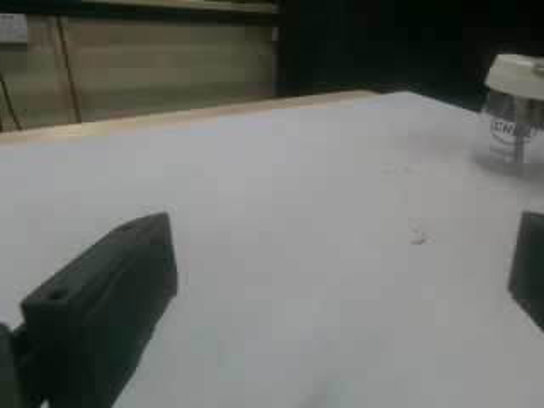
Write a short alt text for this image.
A robot gripper over a white tabletop with a clear, white-lidded container at the right.

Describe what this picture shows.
Two dark gripper fingers reach over a table with a white surface, with a clear container with a white lid standing near the right edge.

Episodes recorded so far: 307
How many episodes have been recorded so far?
307 episodes

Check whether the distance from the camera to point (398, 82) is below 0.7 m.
No.

